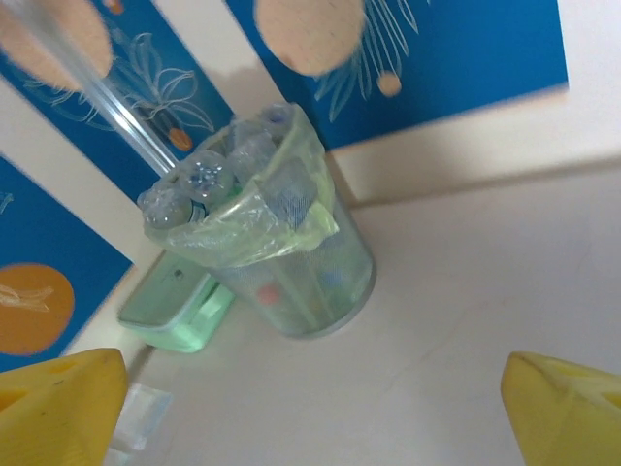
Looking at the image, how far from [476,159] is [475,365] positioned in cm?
34.8

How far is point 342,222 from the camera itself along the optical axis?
21.23 inches

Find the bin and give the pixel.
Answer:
[292, 273]

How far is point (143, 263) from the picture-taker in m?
0.878

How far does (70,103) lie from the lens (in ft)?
2.545

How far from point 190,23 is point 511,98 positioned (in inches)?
20.63

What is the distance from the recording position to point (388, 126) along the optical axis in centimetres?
65.2

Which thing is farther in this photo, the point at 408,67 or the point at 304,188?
the point at 408,67

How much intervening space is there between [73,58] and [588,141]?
93.2 centimetres

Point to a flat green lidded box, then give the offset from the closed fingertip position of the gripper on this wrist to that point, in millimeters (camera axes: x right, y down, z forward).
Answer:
(176,306), offset (-250, 104, 619)

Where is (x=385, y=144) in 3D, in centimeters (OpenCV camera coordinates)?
(13.8, -15.9, 68.2)

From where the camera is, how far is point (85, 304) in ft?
2.524

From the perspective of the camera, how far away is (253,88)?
69.2cm

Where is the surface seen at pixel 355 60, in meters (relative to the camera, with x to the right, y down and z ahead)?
(0.073, -0.266, 0.587)

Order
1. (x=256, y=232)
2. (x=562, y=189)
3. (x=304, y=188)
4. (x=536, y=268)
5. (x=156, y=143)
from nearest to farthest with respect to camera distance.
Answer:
(x=256, y=232)
(x=304, y=188)
(x=536, y=268)
(x=562, y=189)
(x=156, y=143)

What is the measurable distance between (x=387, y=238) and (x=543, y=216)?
0.241 meters

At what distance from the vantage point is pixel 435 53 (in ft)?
1.758

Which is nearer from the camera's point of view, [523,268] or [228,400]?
[523,268]

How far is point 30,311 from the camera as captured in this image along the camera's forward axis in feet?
2.269
